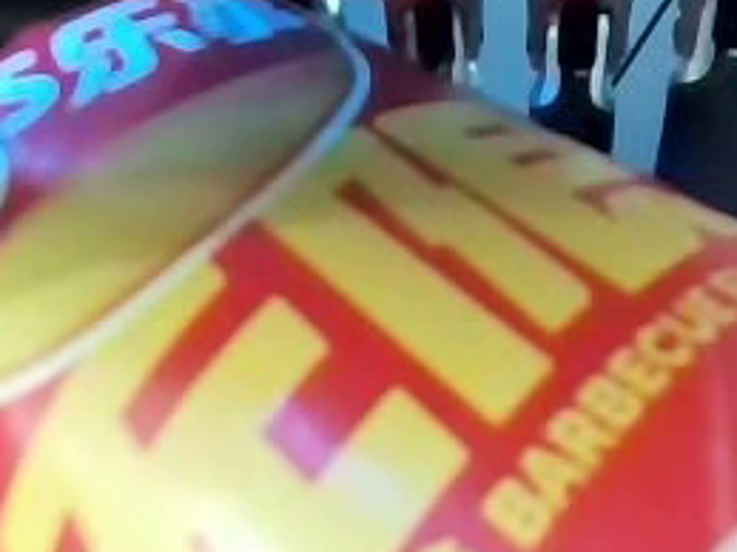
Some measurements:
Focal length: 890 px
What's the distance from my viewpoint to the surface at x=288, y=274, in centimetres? 7
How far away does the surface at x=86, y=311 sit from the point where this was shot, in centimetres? 8
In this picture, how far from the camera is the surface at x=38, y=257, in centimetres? 8
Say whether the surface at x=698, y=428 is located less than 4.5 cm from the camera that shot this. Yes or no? no
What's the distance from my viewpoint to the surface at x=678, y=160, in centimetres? 11
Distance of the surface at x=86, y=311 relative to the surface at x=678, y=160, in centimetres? 8
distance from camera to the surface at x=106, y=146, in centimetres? 9
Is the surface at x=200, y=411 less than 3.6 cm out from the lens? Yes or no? no
